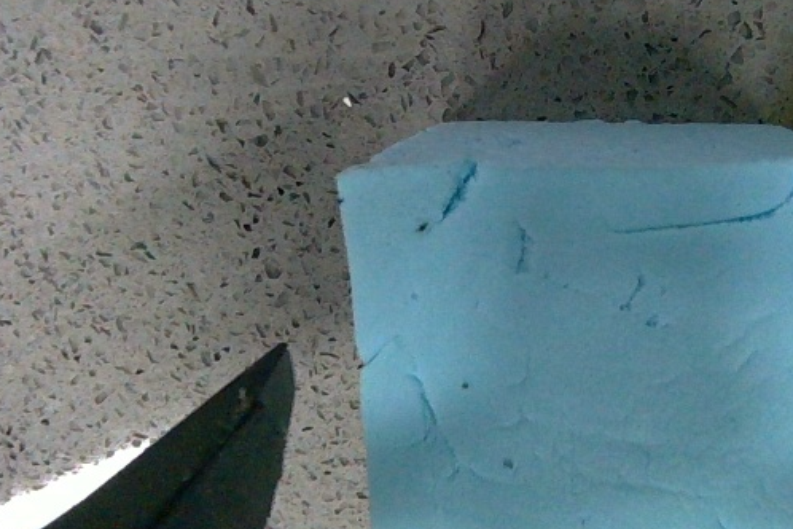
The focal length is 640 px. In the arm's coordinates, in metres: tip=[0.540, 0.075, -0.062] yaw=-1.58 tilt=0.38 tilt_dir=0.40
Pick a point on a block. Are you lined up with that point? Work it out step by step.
Block: pixel (642, 370)
Spot straight below the gripper: (525, 358)
Offset right in the image ≈ 0.015 m
Offset up in the image ≈ 0.012 m
Image right, in the arm's axes = (cos(yaw), sin(yaw)) = (cos(-1.58), sin(-1.58)) = (-0.009, -1.000)
Image up, in the arm's axes = (-sin(yaw), cos(yaw)) = (1.000, -0.009)
Move = offset right × image right + offset up × image up = 0.015 × (-0.009, -1.000) + 0.012 × (1.000, -0.009) = (0.012, -0.015) m
Goal = tip + move = (0.540, 0.075) + (0.012, -0.015) = (0.552, 0.060) m
Distance to move = √(0.012² + (-0.015)²) = 0.019 m
Lined up (within 0.02 m)? 0.019 < 0.02, so yes
